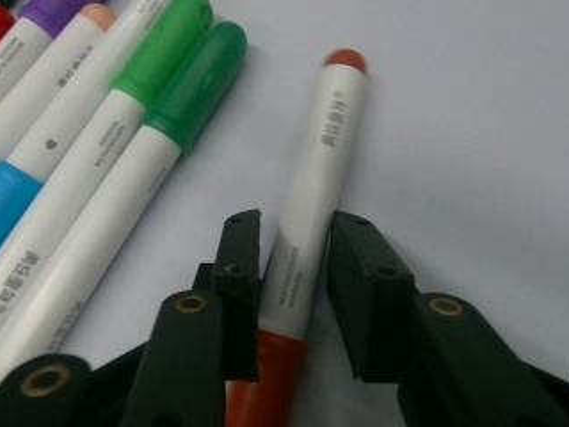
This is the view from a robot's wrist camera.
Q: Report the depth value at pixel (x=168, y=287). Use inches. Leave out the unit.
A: 4.5
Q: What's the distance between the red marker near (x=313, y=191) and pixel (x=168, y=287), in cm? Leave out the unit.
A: 5.2
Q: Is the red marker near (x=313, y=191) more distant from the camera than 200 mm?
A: no
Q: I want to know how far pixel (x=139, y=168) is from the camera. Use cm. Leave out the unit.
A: 11.4
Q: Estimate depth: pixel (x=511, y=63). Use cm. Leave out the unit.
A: 13.4
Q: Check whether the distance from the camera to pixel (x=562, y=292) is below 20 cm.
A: yes
